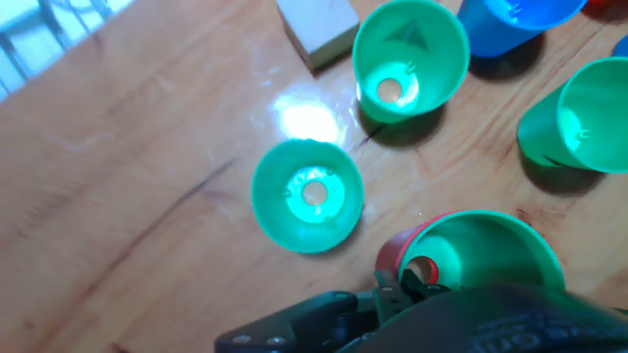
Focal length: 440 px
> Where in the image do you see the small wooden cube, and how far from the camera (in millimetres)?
(316, 27), 339mm
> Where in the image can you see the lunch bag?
not in this picture
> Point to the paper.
not in the image
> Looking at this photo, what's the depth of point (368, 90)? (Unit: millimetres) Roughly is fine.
386mm
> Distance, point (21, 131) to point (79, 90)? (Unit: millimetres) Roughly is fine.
65mm
